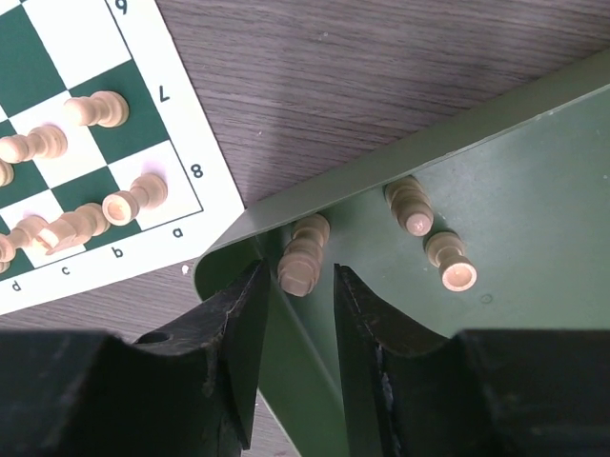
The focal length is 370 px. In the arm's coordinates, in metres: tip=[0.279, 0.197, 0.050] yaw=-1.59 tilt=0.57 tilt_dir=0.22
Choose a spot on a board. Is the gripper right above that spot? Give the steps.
Board: at (67, 49)
Spot straight below the gripper: (299, 273)
Error right in the image ≈ -0.110 m
Error up in the image ≈ 0.086 m
Image right, in the arm's axes = (cos(yaw), sin(yaw)) = (cos(-1.59), sin(-1.59)) = (-0.019, -1.000)
Image up, in the arm's axes = (-sin(yaw), cos(yaw)) = (1.000, -0.019)
Move = error right × image right + error up × image up = -0.110 × (-0.019, -1.000) + 0.086 × (1.000, -0.019) = (0.088, 0.108) m
Goal = tip + move = (0.279, 0.197) + (0.088, 0.108) = (0.367, 0.305) m
Length of the move = √(0.088² + 0.108²) = 0.139 m
Lined up (within 0.02 m)? 0.139 ≥ 0.02, so no
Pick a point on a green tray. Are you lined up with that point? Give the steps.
Green tray: at (513, 171)
Spot straight below the gripper: (299, 273)
Error right in the image ≈ 0.086 m
Error up in the image ≈ 0.038 m
Image right, in the arm's axes = (cos(yaw), sin(yaw)) = (cos(-1.59), sin(-1.59)) = (-0.019, -1.000)
Image up, in the arm's axes = (-sin(yaw), cos(yaw)) = (1.000, -0.019)
Move = error right × image right + error up × image up = 0.086 × (-0.019, -1.000) + 0.038 × (1.000, -0.019) = (0.036, -0.087) m
Goal = tip + move = (0.279, 0.197) + (0.036, -0.087) = (0.315, 0.110) m
Length of the move = √(0.036² + (-0.087)²) = 0.094 m
Lined up (within 0.02 m)? 0.094 ≥ 0.02, so no
